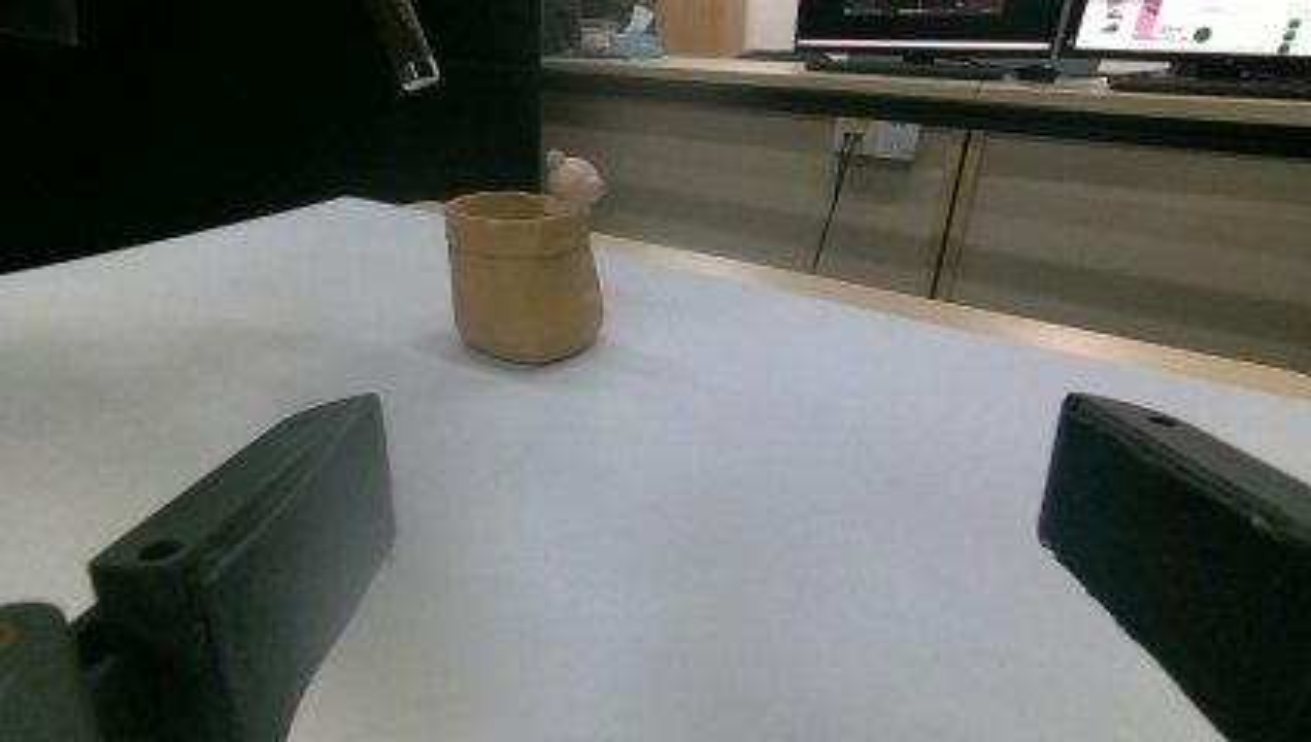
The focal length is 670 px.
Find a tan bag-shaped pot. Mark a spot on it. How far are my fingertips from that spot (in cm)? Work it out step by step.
Where the fingertips would meet: pixel (707, 421), depth ≈ 11.2 cm
Tan bag-shaped pot: pixel (527, 285), depth ≈ 34.0 cm
Forward = object depth − fingertip depth = 34.0 − 11.2 = 22.8 cm
Right of the fingertips ≈ -7.3 cm
Down from the fingertips ≈ -5.2 cm
Total distance = √(forward² + right² + down²) = √(22.8² + (-7.3)² + (-5.2)²) = 24.5 cm
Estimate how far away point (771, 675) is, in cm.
19.3
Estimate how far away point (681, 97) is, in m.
1.556
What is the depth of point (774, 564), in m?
0.233
